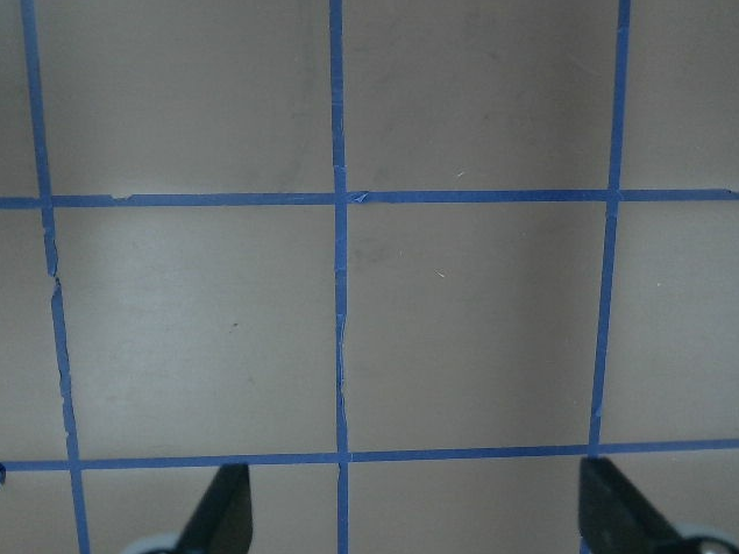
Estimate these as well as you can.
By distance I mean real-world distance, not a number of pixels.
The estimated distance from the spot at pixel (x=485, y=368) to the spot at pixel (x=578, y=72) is 0.265 m.
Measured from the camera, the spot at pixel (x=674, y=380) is 0.502 m away.
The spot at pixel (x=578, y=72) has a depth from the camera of 0.448 m.
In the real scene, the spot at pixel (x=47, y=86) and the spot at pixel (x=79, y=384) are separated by 0.251 m, point to point.
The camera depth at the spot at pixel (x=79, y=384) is 0.476 m.
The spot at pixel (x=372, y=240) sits 0.465 m from the camera.
